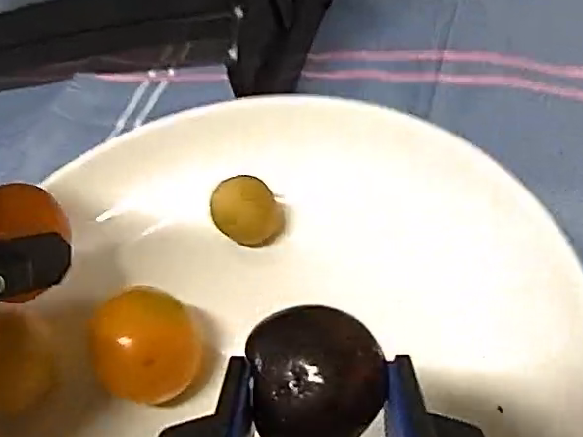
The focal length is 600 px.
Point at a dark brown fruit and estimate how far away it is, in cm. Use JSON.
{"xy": [317, 367], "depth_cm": 11.3}
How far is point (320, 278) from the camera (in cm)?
21.8
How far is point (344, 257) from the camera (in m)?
0.218
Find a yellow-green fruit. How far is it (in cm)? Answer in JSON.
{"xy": [245, 212], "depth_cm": 22.3}
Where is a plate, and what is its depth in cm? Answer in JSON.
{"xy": [409, 230], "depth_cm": 21.0}
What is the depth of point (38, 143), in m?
0.321
